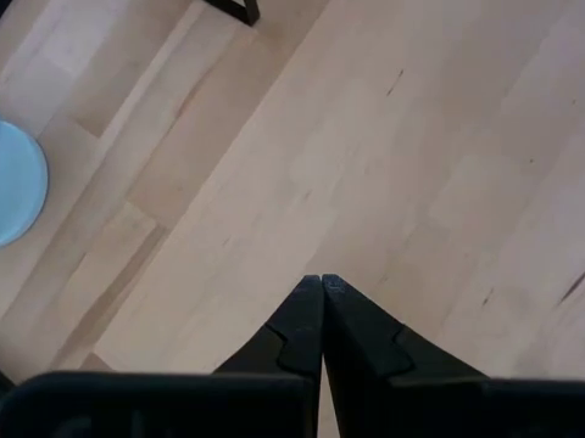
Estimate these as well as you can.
> How much extra distance from the camera does point (299, 305) have compared with point (261, 359), in centimeters? Digits only.
2.3
> Estimate how far from the lens point (201, 18) is. Measure in centimeters. Digits only.
29.8
> If I'm looking through this camera, how far away is point (87, 348), in centimeters? Digits only.
26.7
> At what distance from the camera does point (412, 226) appear, in centimeters? Digits only.
26.2
